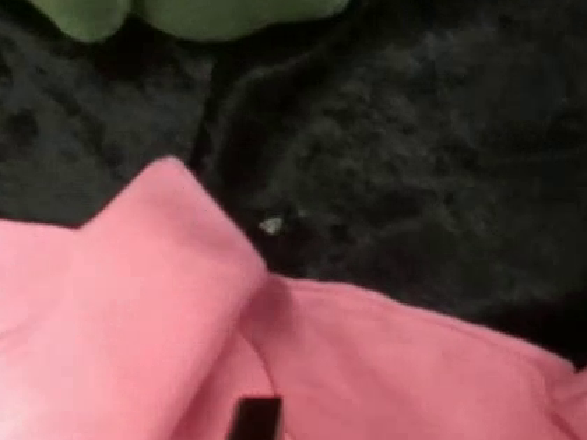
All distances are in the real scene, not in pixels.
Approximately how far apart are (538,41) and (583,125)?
21mm

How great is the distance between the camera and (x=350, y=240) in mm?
237

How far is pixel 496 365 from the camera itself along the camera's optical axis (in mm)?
221

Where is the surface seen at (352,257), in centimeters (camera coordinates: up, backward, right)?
(-0.9, -23.7, 1.4)

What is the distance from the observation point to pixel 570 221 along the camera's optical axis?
23.3 centimetres

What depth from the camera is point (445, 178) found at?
0.767ft

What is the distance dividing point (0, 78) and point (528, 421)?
140 mm

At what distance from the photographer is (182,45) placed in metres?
0.232

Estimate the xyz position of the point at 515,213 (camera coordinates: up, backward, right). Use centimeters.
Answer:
(0.2, -23.3, 5.1)

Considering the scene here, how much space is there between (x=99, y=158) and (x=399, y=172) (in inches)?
2.68

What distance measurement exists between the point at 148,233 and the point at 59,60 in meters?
0.049

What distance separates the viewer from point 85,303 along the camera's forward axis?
0.223 m

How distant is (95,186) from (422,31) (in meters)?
0.082

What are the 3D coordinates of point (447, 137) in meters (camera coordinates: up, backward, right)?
(0.019, -0.232, 0.035)

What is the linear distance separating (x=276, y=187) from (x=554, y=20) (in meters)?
0.072

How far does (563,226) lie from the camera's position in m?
0.233

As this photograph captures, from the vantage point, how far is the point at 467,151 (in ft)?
0.762

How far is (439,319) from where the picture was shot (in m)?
0.224
